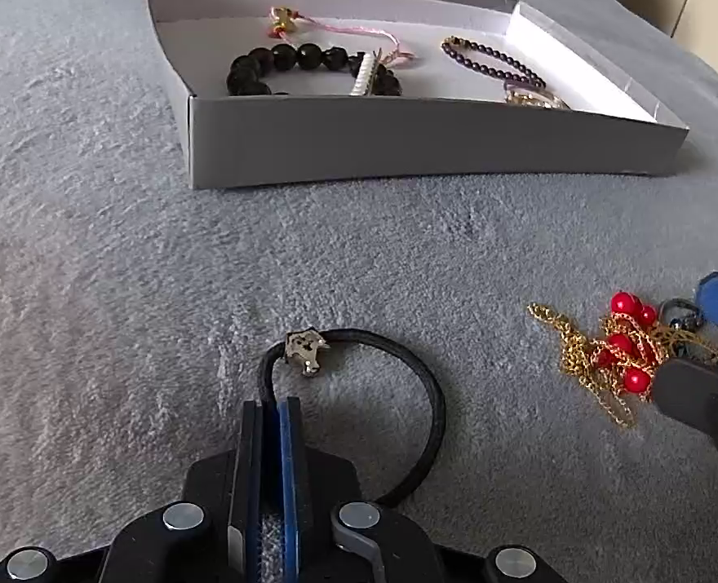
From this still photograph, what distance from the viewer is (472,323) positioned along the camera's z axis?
0.153m

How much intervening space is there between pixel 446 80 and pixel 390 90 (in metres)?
0.068

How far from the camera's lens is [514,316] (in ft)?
0.522

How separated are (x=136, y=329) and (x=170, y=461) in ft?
0.129

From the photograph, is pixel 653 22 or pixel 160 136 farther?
pixel 653 22

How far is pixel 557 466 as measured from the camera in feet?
0.411

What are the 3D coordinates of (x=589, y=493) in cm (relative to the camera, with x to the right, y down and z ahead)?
(6.6, 5.4, 12.1)

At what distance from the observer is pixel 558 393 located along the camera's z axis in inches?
5.60

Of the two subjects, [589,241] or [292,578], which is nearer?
[292,578]

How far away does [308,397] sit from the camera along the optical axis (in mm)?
123

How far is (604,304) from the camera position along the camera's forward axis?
0.574 feet

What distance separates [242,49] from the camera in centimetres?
24.9

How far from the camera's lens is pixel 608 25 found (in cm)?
63.3

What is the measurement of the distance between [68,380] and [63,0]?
334mm

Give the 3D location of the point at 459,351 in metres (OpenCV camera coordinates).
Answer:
(0.030, 0.017, 0.144)

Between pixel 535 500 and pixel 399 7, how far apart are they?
330mm

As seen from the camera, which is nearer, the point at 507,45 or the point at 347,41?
the point at 347,41

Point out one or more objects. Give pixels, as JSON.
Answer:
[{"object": "black cord bracelet", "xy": [359, 410]}]
